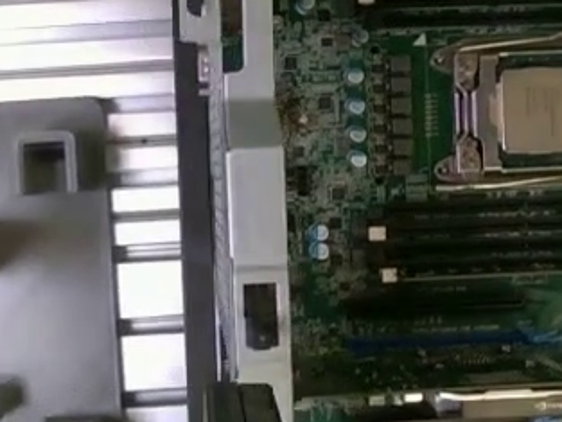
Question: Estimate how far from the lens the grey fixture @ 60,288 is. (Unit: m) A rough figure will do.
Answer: 0.36 metres.

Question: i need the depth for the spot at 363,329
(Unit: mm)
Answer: 372 millimetres.

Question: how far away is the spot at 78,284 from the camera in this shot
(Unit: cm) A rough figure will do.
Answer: 37 centimetres.

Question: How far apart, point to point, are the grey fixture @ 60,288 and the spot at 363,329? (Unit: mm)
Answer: 159 millimetres.

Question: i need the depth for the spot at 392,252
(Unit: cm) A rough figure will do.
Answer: 36 centimetres.

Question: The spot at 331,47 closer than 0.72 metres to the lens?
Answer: Yes.

